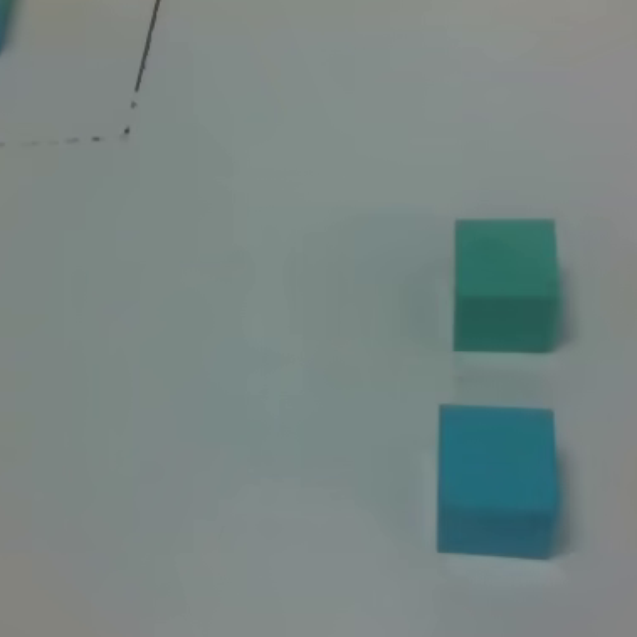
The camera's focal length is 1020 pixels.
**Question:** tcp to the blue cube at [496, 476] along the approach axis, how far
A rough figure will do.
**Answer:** about 0.21 metres

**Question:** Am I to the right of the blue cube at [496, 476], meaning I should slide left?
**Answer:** no

